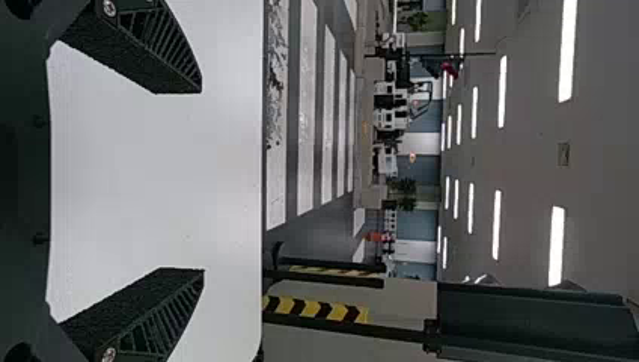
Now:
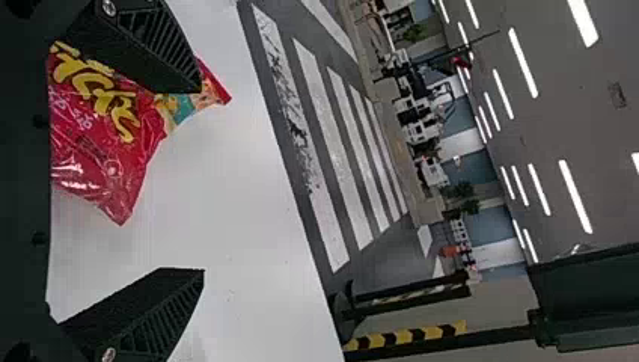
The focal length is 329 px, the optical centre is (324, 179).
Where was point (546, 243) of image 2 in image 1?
[458, 255]
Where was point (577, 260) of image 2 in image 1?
[478, 290]
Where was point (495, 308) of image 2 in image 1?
[398, 303]
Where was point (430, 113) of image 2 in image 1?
[404, 106]
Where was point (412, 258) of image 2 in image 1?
[341, 235]
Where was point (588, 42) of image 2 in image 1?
[561, 98]
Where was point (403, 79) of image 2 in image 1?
[392, 63]
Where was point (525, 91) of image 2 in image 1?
[493, 118]
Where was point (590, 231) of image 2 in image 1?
[496, 258]
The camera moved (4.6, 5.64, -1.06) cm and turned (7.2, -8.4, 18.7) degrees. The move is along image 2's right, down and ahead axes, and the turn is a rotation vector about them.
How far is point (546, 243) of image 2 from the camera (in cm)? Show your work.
Match in image 1: (458, 255)
Lens distortion: small
Without the rotation = (458, 255) rotated by (-7.2, 8.4, -18.7) degrees = (550, 246)
Shift in x = 550 - 546 = 4 px, too small to triangulate
Depth by eye ≈ 840.4 cm
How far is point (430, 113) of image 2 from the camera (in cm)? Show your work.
Match in image 1: (404, 106)
Lens distortion: small
Without the rotation = (404, 106) rotated by (-7.2, 8.4, -18.7) degrees = (432, 116)
Shift in y = 116 - 113 = 3 px, too small to triangulate
Depth by eye ≈ 959.6 cm
